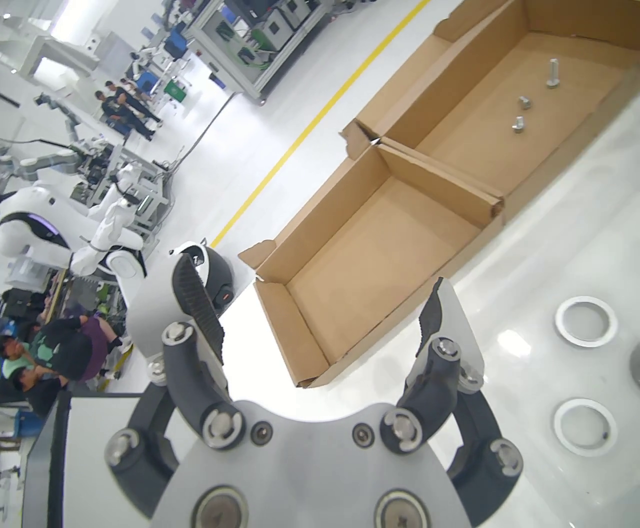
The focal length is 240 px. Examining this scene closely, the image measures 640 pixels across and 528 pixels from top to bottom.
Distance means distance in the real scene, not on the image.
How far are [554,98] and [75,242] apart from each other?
5.619 feet

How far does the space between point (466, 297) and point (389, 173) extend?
24.4cm

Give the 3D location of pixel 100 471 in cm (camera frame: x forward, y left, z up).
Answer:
(44.8, 44.5, -42.7)

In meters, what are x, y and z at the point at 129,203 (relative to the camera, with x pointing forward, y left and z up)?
(1.058, 0.834, 0.290)

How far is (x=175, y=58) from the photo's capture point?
496.1 centimetres

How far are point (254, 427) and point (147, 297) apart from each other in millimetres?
58

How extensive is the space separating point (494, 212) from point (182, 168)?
4.234 meters

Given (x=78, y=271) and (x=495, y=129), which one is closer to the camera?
(x=495, y=129)

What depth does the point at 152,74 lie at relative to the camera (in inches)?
194.58

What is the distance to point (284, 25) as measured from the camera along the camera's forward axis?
2.297 meters

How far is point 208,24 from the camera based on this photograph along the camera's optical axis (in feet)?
6.848

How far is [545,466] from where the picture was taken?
0.194 metres

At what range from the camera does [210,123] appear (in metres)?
3.528

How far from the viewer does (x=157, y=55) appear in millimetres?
4636

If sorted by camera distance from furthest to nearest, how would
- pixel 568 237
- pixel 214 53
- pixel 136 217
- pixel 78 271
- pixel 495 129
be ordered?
pixel 136 217
pixel 214 53
pixel 78 271
pixel 495 129
pixel 568 237

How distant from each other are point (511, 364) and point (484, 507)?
0.832 ft

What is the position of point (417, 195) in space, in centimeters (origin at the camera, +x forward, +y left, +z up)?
(37.1, -16.5, 11.2)

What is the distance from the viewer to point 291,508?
0.156 feet

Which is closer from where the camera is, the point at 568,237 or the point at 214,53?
the point at 568,237

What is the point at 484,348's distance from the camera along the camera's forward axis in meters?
0.258

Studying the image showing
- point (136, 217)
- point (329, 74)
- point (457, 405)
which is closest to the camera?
point (457, 405)

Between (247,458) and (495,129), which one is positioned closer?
(247,458)

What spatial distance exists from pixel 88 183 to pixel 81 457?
12.876ft
